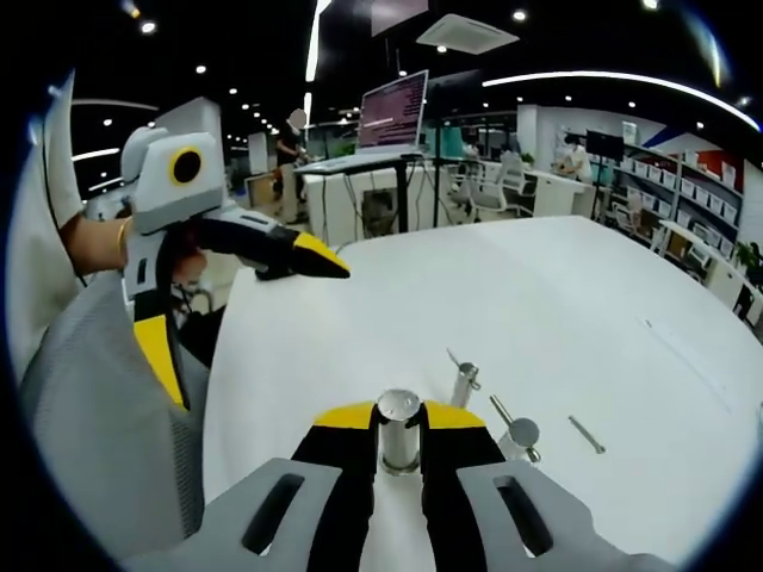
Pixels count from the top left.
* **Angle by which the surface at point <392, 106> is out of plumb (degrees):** 12
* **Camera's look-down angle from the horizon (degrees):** 30
